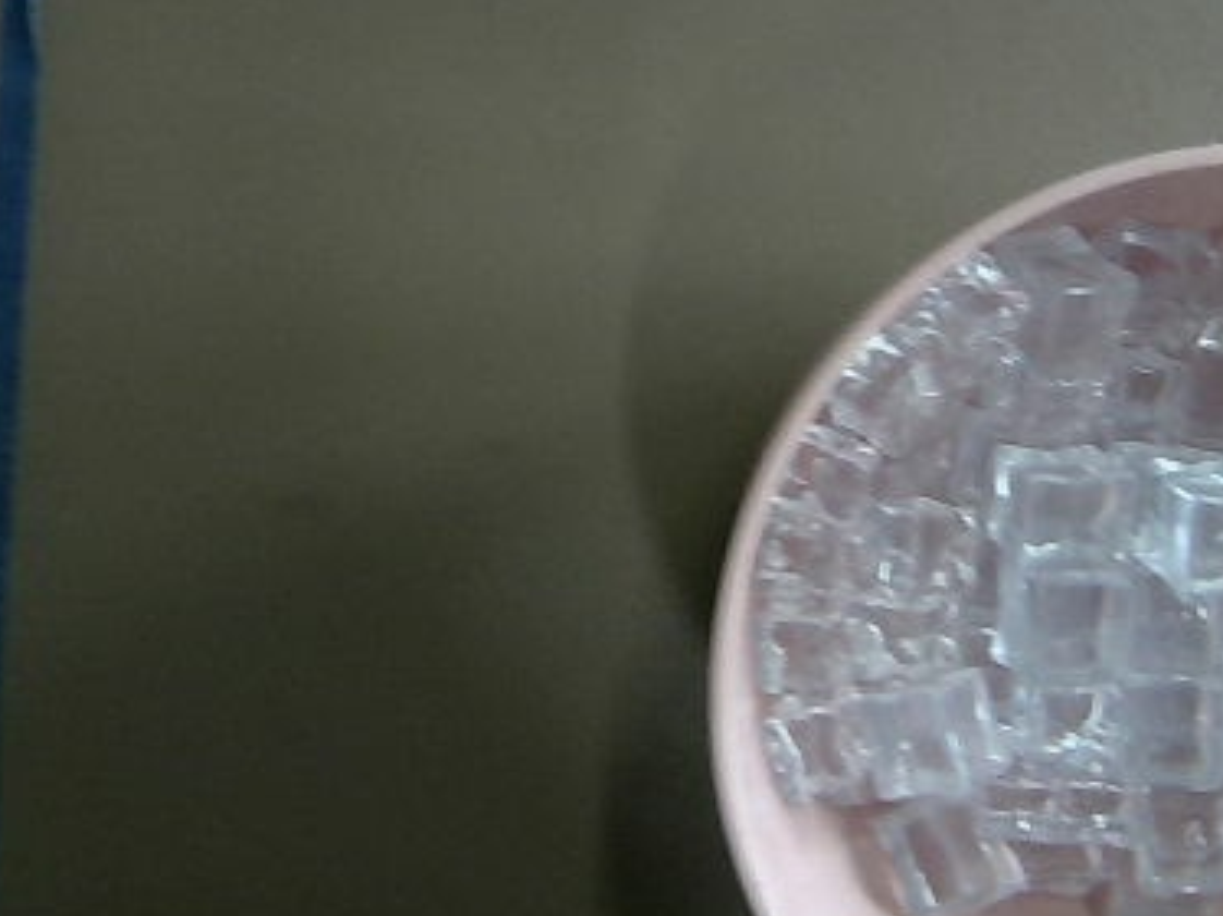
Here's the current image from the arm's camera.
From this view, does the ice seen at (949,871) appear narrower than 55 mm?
Yes.
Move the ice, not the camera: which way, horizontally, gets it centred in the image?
Left.
